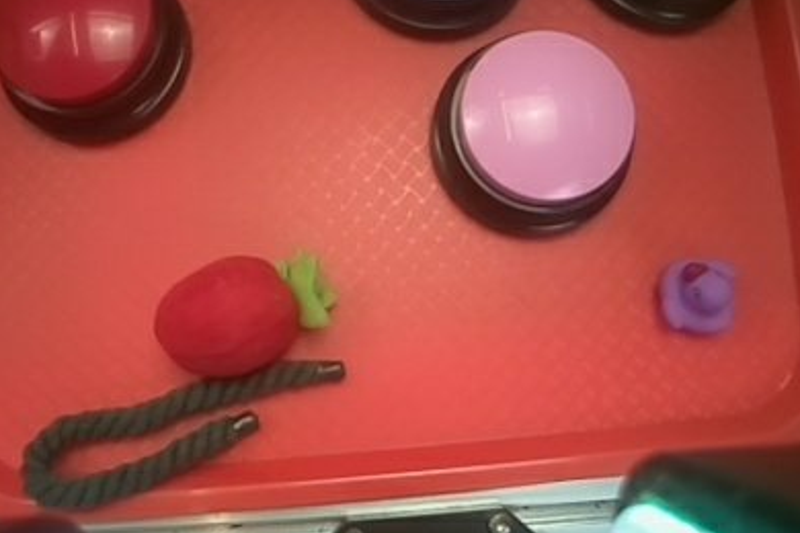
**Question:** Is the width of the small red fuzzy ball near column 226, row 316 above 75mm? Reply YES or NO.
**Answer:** NO

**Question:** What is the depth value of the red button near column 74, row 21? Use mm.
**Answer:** 265mm

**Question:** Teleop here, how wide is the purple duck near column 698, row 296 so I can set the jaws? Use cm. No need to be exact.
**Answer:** 3cm

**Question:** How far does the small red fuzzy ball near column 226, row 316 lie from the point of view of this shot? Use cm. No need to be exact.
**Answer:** 26cm

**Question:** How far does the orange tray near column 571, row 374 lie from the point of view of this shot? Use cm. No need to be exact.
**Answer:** 29cm

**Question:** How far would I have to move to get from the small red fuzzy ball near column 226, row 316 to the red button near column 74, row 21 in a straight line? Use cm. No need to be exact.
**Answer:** 14cm

